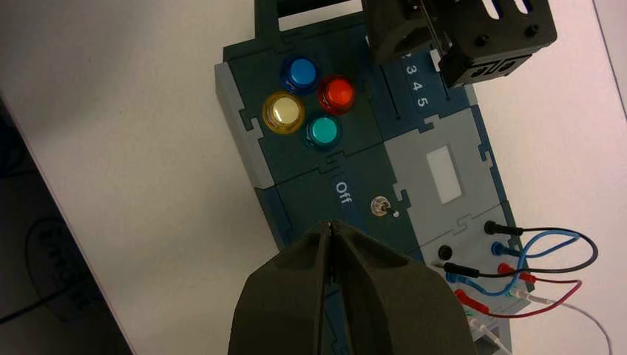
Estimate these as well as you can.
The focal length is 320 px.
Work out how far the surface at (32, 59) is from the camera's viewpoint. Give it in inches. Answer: The depth is 10.8 in.
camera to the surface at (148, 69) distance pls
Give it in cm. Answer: I'd estimate 29.9 cm.
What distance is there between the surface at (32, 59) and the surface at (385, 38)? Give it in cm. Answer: About 30.3 cm.
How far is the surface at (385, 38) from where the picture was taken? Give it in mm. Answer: Estimated at 188 mm.
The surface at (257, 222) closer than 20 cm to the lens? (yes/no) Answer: no
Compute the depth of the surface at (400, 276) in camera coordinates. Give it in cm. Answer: 8.2 cm from the camera.
